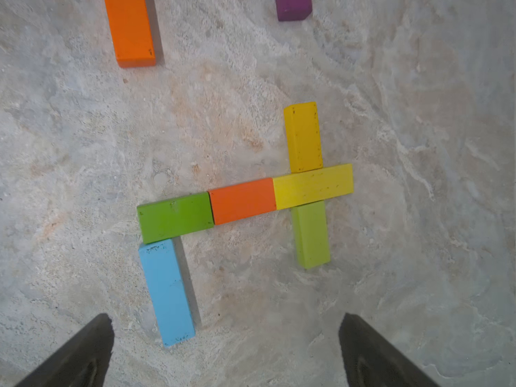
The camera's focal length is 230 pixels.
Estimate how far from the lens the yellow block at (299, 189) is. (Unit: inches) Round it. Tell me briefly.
The yellow block at (299, 189) is at a depth of 9 inches.
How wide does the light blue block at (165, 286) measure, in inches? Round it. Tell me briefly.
To grasp the light blue block at (165, 286), the gripper must open about 1 inch.
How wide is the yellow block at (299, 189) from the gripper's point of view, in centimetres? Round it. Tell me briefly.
In reality, the yellow block at (299, 189) is 3 centimetres wide.
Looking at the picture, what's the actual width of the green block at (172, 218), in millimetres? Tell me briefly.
The width of the green block at (172, 218) is 30 millimetres.
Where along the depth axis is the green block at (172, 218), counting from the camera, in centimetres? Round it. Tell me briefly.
The green block at (172, 218) sits 20 centimetres from the camera.
